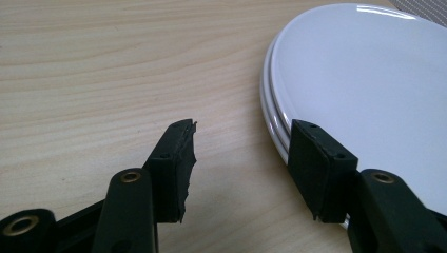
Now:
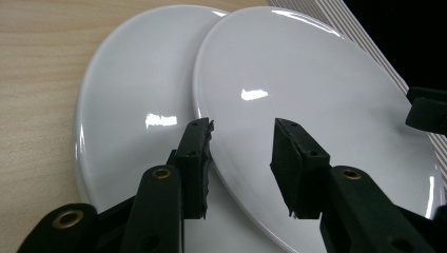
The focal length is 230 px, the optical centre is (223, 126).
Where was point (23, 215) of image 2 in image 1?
[242, 169]
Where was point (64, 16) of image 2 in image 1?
[227, 44]
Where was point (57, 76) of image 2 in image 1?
[234, 84]
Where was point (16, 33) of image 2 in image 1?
[207, 61]
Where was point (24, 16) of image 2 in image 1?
[208, 50]
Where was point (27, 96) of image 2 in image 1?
[223, 99]
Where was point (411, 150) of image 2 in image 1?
out of view
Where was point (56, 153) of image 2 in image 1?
[248, 133]
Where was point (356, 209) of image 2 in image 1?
on the gripper
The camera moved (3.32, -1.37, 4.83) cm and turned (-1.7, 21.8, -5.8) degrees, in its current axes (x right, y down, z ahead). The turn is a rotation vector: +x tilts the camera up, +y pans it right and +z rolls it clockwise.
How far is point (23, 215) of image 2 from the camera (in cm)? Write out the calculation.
Same point in image 1: (242, 169)
Lens distortion: small
Corrected for the turn = (242, 169) rotated by (1.7, -21.8, 5.8) degrees = (148, 161)
Shift in x = 148 - 23 = 125 px
Pixels from centre = 148 - 223 = -75 px
Depth = (focal length · move right - pixels from centre · move ahead) / shift = (230 · 3.32 - (-75) · 4.83) / 125 = (763.6 - (-362.25)) / 125 = 1125.85 / 125 = 9.0 cm
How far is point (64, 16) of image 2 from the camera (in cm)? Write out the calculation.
Same point in image 1: (227, 44)
Lens distortion: small
Corrected for the turn = (227, 44) rotated by (1.7, -21.8, 5.8) degrees = (145, 27)
Shift in x = 145 - 64 = 81 px
Pixels from centre = 145 - 223 = -78 px
Depth = (focal length · move right - pixels from centre · move ahead) / shift = (230 · 3.32 - (-78) · 4.83) / 81 = (763.6 - (-376.74)) / 81 = 1140.34 / 81 = 14.1 cm
